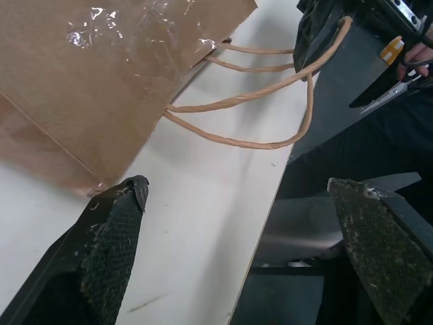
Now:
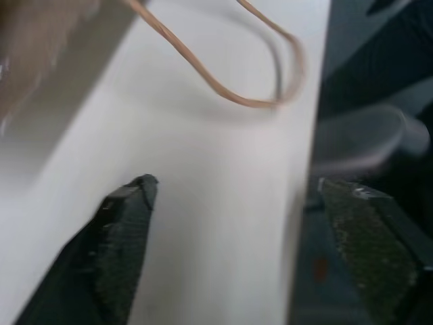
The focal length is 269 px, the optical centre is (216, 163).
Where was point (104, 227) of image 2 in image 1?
on the gripper
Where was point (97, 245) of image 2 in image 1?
on the gripper
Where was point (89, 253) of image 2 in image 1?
on the gripper
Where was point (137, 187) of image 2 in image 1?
on the gripper
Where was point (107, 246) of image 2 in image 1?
on the gripper
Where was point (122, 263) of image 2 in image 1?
on the gripper
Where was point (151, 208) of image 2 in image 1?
on the gripper
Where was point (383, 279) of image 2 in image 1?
on the gripper
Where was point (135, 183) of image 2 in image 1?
on the gripper
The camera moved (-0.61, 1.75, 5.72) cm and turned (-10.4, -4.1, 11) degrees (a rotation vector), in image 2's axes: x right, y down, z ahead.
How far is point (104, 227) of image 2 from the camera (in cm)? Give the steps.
Same point in image 1: it moves with the camera, so can't triangulate
Estimated depth ≈ 6.8 cm
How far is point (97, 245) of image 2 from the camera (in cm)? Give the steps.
Same point in image 1: it moves with the camera, so can't triangulate
Estimated depth ≈ 6.3 cm
